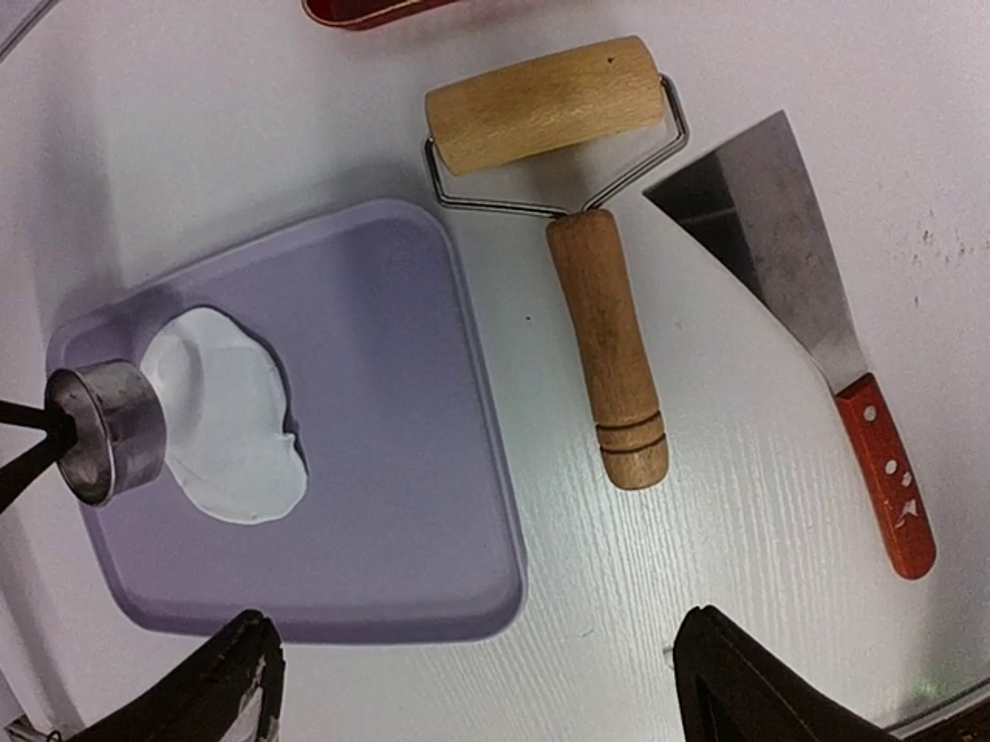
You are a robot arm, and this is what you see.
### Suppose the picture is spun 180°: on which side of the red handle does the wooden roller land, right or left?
right

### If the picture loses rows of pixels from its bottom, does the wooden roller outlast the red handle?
yes

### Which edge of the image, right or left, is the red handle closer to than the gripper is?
right

